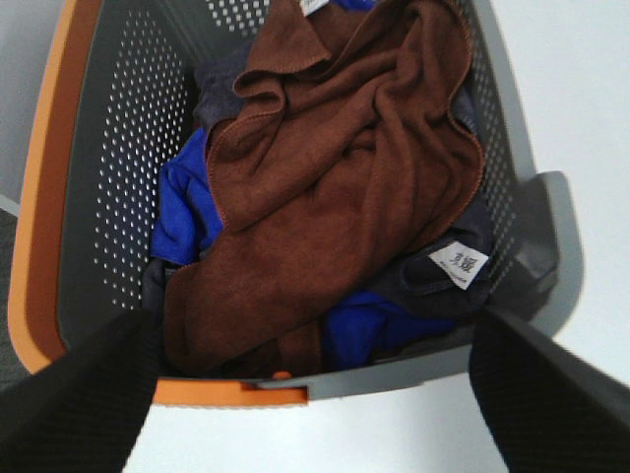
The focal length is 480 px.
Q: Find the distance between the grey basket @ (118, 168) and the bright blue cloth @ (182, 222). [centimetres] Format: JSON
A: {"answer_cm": 6.1}
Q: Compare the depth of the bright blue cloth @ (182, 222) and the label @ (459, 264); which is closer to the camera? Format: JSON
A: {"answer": "label"}
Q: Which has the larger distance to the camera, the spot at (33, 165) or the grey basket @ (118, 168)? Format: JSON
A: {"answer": "grey basket @ (118, 168)"}
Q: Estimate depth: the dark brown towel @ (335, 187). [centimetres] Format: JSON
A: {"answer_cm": 32.1}
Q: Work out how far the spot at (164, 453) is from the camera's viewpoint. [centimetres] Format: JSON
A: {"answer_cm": 38.5}
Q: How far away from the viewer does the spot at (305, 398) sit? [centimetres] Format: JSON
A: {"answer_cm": 20.1}
